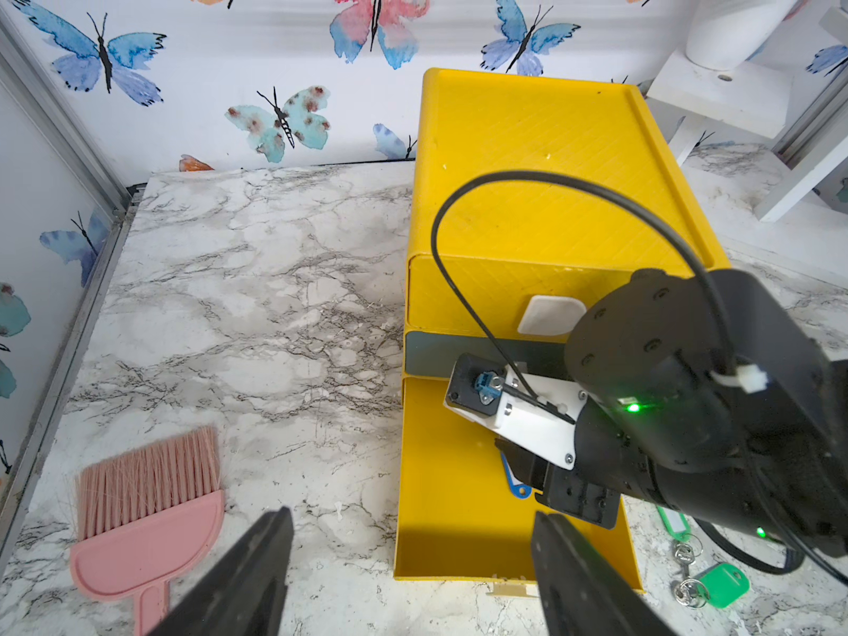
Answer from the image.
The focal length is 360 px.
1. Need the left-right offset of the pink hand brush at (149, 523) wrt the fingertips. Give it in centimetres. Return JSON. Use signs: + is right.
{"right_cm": -23.0}
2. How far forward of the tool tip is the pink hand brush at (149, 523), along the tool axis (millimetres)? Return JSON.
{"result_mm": 144}
